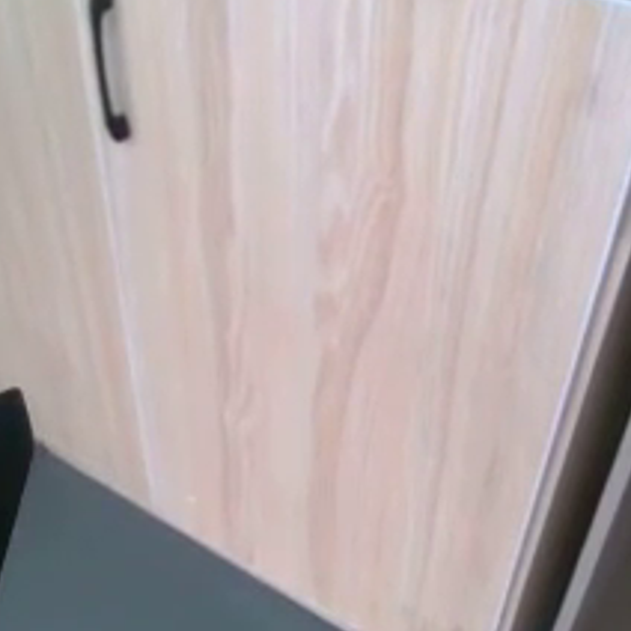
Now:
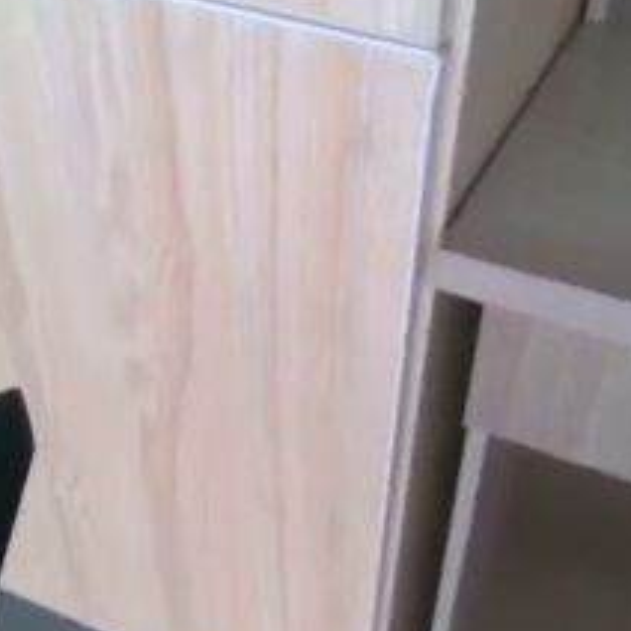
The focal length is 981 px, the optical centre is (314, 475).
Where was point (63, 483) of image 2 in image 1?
[232, 411]
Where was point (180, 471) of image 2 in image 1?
[349, 408]
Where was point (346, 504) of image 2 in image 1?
[508, 454]
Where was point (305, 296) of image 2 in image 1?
[504, 242]
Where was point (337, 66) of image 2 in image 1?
[578, 21]
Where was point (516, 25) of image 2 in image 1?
out of view
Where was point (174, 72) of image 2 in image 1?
[417, 18]
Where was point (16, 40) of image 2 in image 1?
out of view
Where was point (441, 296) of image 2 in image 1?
out of view
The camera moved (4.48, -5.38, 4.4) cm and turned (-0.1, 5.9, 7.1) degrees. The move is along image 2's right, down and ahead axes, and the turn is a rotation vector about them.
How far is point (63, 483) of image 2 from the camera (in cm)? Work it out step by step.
Same point in image 1: (232, 411)
Lens distortion: small
With the camera's turn undone = (232, 411) rotated by (0.1, -5.9, -7.1) degrees = (122, 425)
Disparity in x = 122 - 63 = 59 px
Pixels from centre = 122 - 314 = -192 px
Depth = (focal length * move right - pixels from centre * move ahead) / disparity = (981 * 4.48 - (-192) * 4.4) / 59 = (4394.88 - (-844.8)) / 59 = 5239.68 / 59 = 88.8 cm
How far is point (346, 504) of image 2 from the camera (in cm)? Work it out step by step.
Same point in image 1: (508, 454)
Lens distortion: small
With the camera's turn undone = (508, 454) rotated by (0.1, -5.9, -7.1) degrees = (401, 435)
Disparity in y = 435 - 504 = -69 px
Pixels from centre = 435 - 475 = -40 px
Depth = (focal length * move down - pixels from centre * move ahead) / disparity = (981 * (-5.38) - (-40) * 4.4) / (-69) = (-5277.78 - (-176)) / (-69) = -5101.78 / (-69) = 73.9 cm
